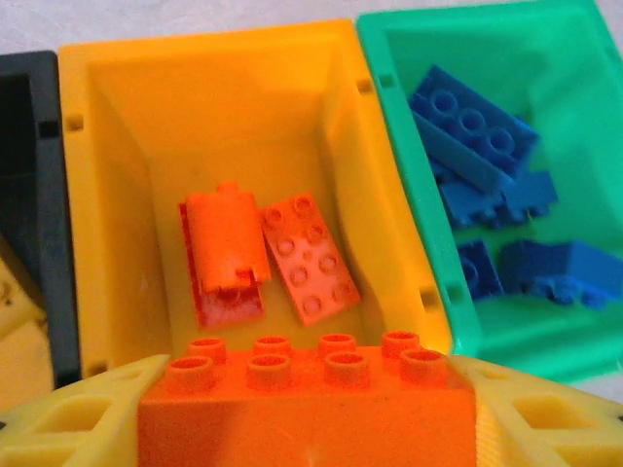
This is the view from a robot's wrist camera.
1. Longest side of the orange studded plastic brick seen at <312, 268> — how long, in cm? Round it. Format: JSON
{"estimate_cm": 6}
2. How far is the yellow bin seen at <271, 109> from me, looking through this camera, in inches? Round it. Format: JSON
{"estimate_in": 8}
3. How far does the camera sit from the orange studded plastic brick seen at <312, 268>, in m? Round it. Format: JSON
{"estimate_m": 0.19}
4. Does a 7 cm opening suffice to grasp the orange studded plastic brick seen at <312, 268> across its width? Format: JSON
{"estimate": true}
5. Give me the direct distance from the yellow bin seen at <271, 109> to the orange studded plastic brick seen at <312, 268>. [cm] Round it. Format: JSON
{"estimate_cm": 8}
